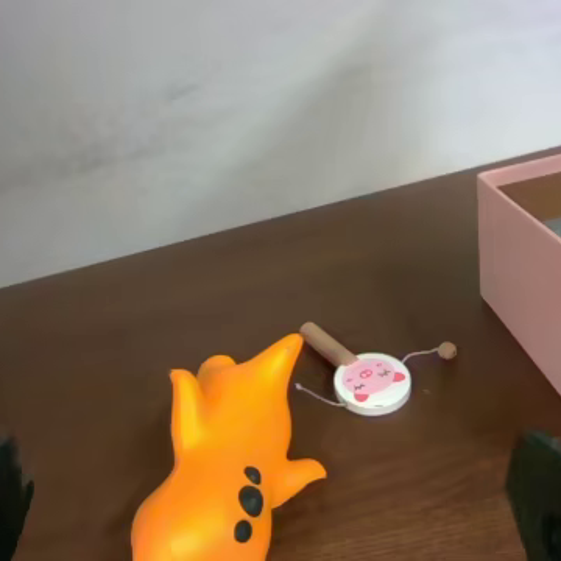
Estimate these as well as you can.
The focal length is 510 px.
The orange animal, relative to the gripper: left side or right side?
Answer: left
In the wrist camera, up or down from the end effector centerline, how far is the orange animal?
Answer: 11 cm down
